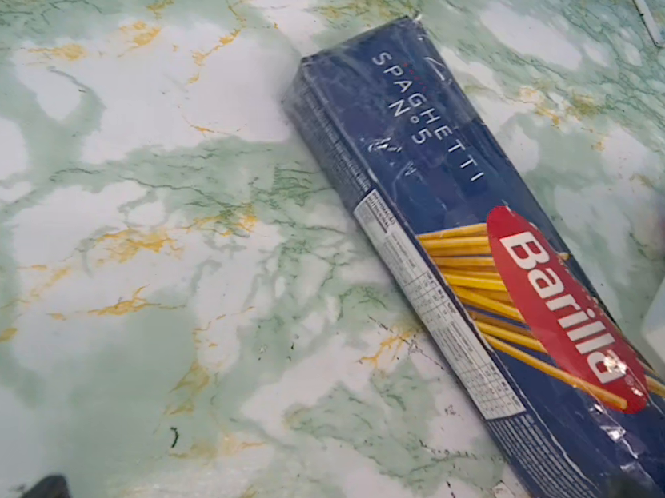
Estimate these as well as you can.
Question: how far is the surface at column 310, row 262 from the surface at column 17, row 469 in real life
Measure in inches.
Answer: 4.7 inches

Question: Would the surface at column 58, row 491 be farther from the viewpoint than the surface at column 341, row 152? (Y/N)
Answer: N

Question: How much distance separates the camera from the surface at column 376, row 251? Measure in inches.
Answer: 9.1 inches

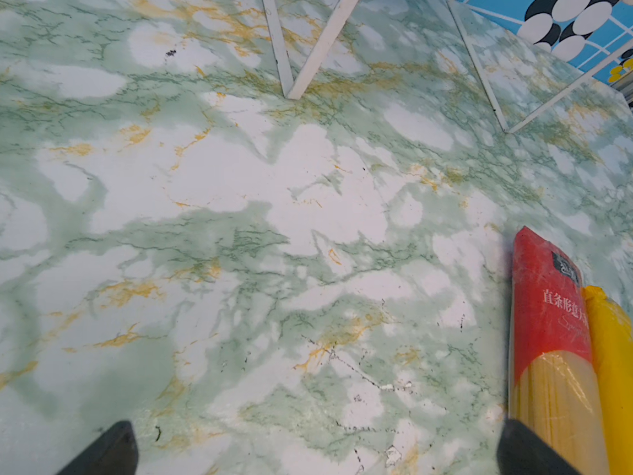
Question: how far is the surface at column 96, row 356 from the surface at column 54, row 244 in real life
Measure in inches.
Answer: 2.2 inches

Question: Would the surface at column 304, row 78 be farther from the viewpoint than the surface at column 96, row 356? (Y/N)
Answer: Y

Question: How much distance separates the camera from the surface at column 98, row 431? Measure in inches.
Answer: 6.6 inches

